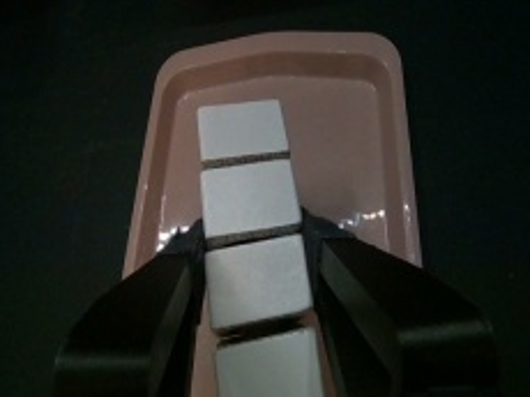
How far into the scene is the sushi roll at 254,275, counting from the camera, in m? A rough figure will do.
~0.12 m
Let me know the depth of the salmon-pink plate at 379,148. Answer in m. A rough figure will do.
~0.20 m
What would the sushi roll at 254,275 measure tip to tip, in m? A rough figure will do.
~0.03 m
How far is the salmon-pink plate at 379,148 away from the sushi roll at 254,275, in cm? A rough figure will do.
~11 cm
